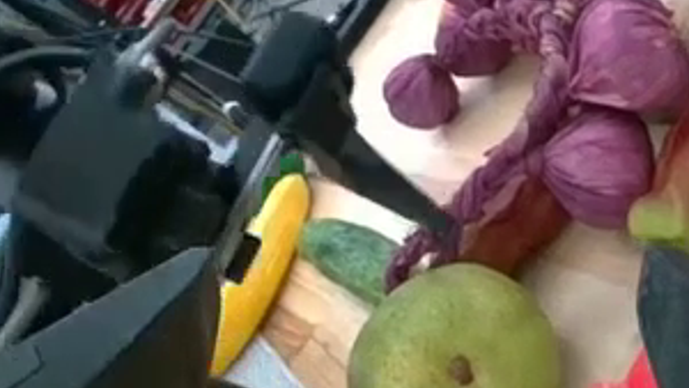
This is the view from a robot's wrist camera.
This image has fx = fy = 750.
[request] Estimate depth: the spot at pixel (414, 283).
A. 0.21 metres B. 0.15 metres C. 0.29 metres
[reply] C
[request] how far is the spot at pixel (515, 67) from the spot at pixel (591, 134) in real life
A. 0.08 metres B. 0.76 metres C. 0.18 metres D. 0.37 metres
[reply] C
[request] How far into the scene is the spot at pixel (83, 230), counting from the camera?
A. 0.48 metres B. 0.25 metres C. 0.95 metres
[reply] B
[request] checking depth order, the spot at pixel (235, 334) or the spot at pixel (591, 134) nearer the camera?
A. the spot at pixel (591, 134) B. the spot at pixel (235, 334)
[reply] A
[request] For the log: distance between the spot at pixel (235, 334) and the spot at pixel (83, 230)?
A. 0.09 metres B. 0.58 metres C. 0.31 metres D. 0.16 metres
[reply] C
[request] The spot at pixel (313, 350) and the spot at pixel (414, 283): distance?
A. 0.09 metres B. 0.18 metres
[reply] B
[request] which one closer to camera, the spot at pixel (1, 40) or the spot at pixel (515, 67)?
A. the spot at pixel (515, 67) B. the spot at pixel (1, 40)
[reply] B
